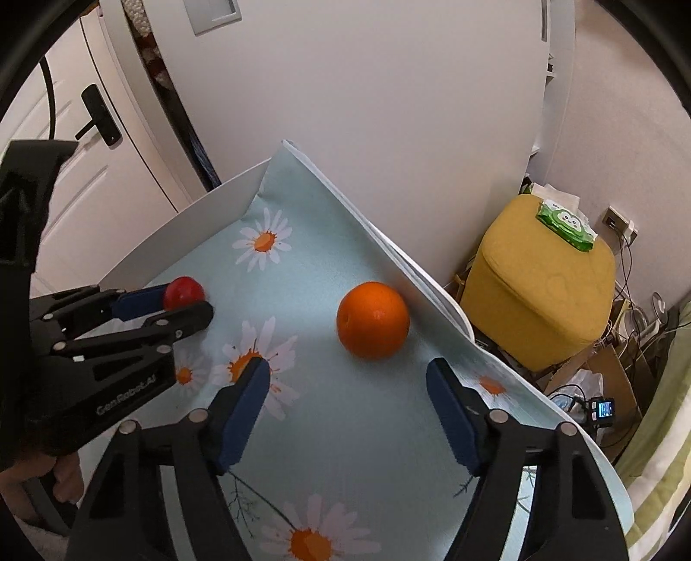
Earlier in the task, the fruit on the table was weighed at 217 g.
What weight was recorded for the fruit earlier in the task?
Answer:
The fruit's recorded weight was 217 g.
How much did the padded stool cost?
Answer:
Can't tell from the photo.
Can you tell how much farther the camera is from the point at <439, 133> than from the point at <432, 335>? Round it.
Answer:
26 cm
How much farther into the scene does the point at <191, 196> lie than the yellow padded stool at <539, 276>? Round it.
Answer:
41 cm
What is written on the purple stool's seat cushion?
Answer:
The stool is yellow, not purple, and no writing is visible on its cushion itself.
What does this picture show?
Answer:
Black grippers reach over a table with a flowered cover, where an orange fruit rests and one gripper holds a small round red object, with a yellow stool in the background.
